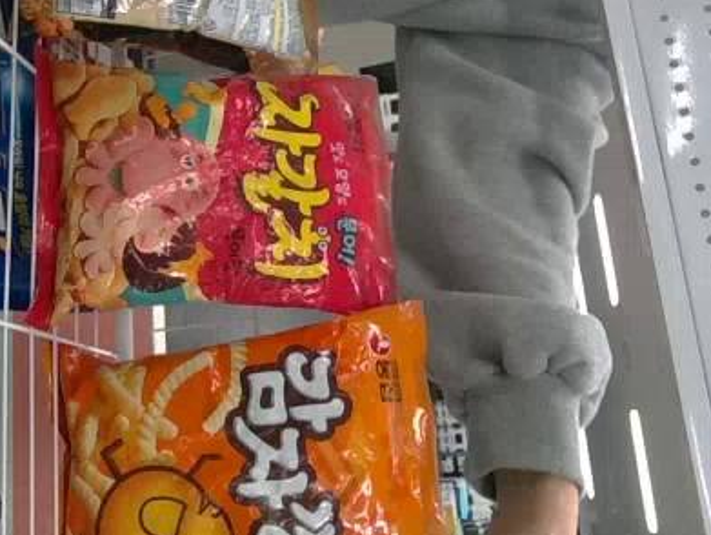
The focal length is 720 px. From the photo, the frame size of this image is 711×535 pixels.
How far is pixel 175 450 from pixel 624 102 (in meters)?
0.329

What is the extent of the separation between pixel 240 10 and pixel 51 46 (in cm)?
12.3

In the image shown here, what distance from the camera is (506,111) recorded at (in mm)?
509

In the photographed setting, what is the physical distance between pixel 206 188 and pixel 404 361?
14.9 centimetres

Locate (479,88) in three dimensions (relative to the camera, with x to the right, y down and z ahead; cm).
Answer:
(8.5, -12.5, 52.0)

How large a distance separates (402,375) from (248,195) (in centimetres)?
13.5

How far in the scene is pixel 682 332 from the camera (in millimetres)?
400

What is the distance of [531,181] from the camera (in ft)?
1.630

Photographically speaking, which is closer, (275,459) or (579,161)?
(275,459)

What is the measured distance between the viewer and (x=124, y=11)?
1.405 ft

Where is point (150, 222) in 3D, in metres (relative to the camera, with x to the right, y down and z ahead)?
(-0.115, -0.025, 0.394)

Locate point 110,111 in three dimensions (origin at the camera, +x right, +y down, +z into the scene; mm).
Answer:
(-142, -90, 407)

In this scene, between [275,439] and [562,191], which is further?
[562,191]

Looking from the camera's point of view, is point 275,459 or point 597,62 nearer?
point 275,459

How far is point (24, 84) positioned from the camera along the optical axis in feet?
1.489

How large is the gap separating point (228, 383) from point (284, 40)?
0.241m

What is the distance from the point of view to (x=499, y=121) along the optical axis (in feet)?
1.669

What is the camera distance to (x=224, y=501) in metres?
0.366

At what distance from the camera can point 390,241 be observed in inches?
18.36

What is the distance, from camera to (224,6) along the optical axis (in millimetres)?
456

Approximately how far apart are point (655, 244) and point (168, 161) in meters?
0.277
